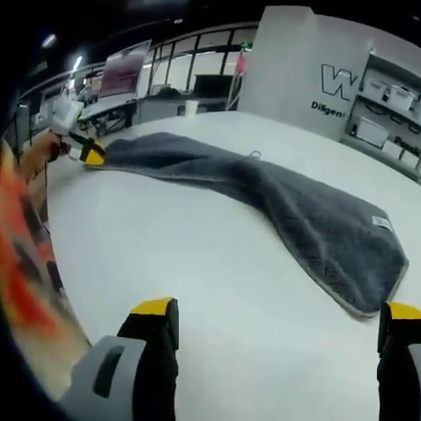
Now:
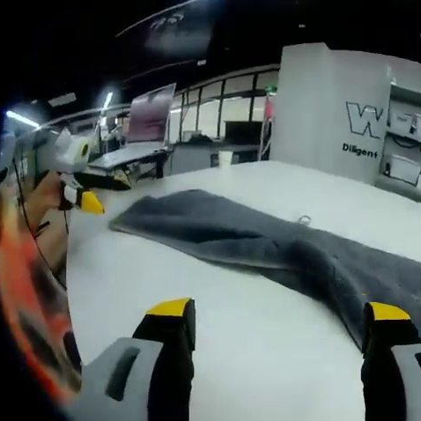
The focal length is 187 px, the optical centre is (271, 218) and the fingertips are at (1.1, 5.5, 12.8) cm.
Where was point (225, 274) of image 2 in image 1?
[180, 188]
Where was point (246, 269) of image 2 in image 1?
[198, 184]
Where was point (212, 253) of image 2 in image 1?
[171, 173]
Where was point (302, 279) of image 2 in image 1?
[244, 192]
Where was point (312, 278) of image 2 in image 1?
[254, 192]
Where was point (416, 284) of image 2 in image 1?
[351, 211]
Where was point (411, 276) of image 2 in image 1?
[348, 205]
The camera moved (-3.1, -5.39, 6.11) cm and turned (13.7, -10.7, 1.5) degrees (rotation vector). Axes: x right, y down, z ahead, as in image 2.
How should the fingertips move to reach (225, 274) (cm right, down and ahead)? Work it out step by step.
Same point in image 1: (180, 188)
Lens distortion: too large to triangulate
Estimated depth ≈ 25.0 cm
Right of the camera ≈ -6.6 cm
Down from the camera ≈ 7.9 cm
Offset = (right, down, depth) - fingertips = (-6.6, 7.9, 25.0) - (1.1, 5.5, 12.8) = (-7.7, 2.4, 12.2) cm
Is that point where the fingertips would close? no
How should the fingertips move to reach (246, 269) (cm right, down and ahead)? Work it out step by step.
Same point in image 1: (198, 184)
Lens distortion: too large to triangulate
Estimated depth ≈ 26.6 cm
Right of the camera ≈ -3.8 cm
Down from the camera ≈ 7.5 cm
Offset = (right, down, depth) - fingertips = (-3.8, 7.5, 26.6) - (1.1, 5.5, 12.8) = (-4.9, 2.0, 13.8) cm
Is that point where the fingertips would close? no
